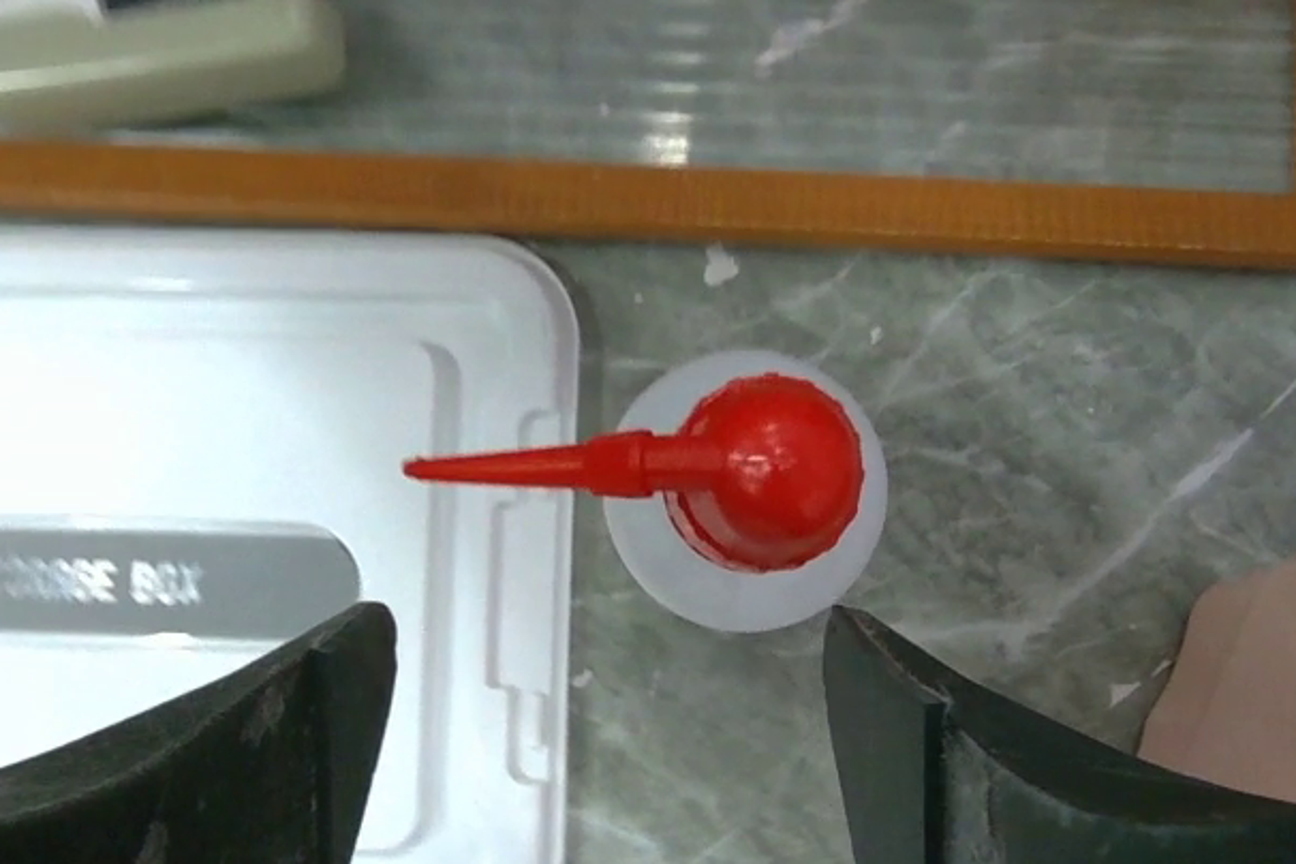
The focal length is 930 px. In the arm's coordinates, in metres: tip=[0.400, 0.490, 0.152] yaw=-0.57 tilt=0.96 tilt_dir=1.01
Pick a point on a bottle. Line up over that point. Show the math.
Bottle: at (736, 480)
Where the gripper would land: (633, 608)
Offset right in the image ≈ 0.020 m
Offset up in the image ≈ 0.022 m
Image right, in the arm's axes = (cos(yaw), sin(yaw)) = (cos(-0.57), sin(-0.57)) = (0.842, -0.540)
Image up, in the arm's axes = (-sin(yaw), cos(yaw)) = (0.540, 0.842)
Move = offset right × image right + offset up × image up = 0.020 × (0.842, -0.540) + 0.022 × (0.540, 0.842) = (0.029, 0.008) m
Goal = tip + move = (0.400, 0.490) + (0.029, 0.008) = (0.429, 0.498) m
Distance to move = √(0.029² + 0.008²) = 0.030 m
Already lined up (within 0.02 m)? 0.030 ≥ 0.02, so no
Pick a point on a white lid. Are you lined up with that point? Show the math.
White lid: at (118, 407)
Where the gripper would land: (633, 608)
Offset right in the image ≈ -0.155 m
Offset up in the image ≈ 0.061 m
Image right, in the arm's axes = (cos(yaw), sin(yaw)) = (cos(-0.57), sin(-0.57)) = (0.842, -0.540)
Image up, in the arm's axes = (-sin(yaw), cos(yaw)) = (0.540, 0.842)
Move = offset right × image right + offset up × image up = -0.155 × (0.842, -0.540) + 0.061 × (0.540, 0.842) = (-0.098, 0.135) m
Goal = tip + move = (0.400, 0.490) + (-0.098, 0.135) = (0.302, 0.625) m
Distance to move = √((-0.098)² + 0.135²) = 0.167 m
Lined up (within 0.02 m)? 0.167 ≥ 0.02, so no
